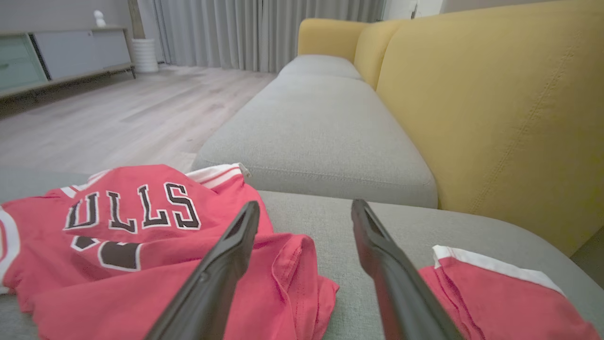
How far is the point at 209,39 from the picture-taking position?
3160mm

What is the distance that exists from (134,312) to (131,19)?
3.643 m

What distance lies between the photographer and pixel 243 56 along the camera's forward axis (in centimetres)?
325.7

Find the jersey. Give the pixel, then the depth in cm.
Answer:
[118, 227], 20.6 cm

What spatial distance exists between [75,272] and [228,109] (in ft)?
5.990

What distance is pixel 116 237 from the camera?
19.6cm

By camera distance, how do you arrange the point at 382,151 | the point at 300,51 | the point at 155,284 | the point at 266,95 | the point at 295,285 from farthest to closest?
the point at 300,51
the point at 266,95
the point at 382,151
the point at 295,285
the point at 155,284

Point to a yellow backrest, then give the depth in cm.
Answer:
(496, 94), 40.3 cm

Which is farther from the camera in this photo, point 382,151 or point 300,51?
point 300,51

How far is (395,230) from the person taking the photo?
297 mm

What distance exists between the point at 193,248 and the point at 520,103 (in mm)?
505

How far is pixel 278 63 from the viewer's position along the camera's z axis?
3276 mm

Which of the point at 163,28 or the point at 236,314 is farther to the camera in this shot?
the point at 163,28

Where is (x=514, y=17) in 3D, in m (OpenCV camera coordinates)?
(0.406, -0.327, 0.413)

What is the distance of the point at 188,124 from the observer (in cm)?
150.4

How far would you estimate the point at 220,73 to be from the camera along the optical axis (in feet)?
9.781

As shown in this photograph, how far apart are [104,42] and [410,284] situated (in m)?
3.009

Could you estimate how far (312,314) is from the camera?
6.71 inches

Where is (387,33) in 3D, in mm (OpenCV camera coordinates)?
(480, -870, 1277)
